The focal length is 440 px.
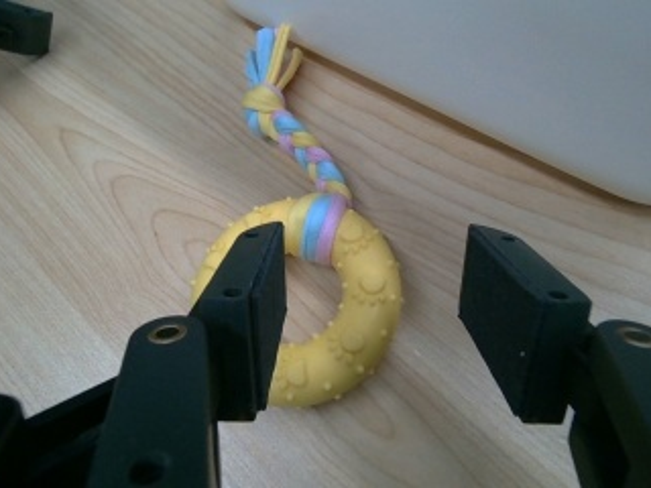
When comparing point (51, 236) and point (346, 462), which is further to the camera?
point (51, 236)

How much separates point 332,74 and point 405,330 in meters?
0.123

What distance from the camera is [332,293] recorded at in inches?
6.23

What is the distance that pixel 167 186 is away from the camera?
0.189 meters

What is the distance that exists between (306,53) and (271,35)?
1.01 inches

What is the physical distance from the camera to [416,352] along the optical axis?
0.145 m

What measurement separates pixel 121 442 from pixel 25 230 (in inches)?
6.91

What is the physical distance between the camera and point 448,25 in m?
0.133

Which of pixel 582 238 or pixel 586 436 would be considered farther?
pixel 582 238

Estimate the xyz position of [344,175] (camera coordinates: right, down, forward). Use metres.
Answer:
(0.008, -0.028, 0.179)

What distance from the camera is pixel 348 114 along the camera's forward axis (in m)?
0.192

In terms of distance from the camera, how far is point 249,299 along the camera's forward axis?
75 mm

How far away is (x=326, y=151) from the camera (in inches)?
6.82

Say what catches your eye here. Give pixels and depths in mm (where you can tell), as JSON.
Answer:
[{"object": "yellow rubber ring toy", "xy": [346, 306]}, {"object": "empty white bin", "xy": [562, 92], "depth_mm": 125}]

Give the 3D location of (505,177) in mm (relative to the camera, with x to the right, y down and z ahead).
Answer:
(69, -25, 168)

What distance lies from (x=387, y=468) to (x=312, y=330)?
4.9cm

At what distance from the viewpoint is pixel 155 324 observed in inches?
2.85

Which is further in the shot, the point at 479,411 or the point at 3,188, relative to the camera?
the point at 3,188
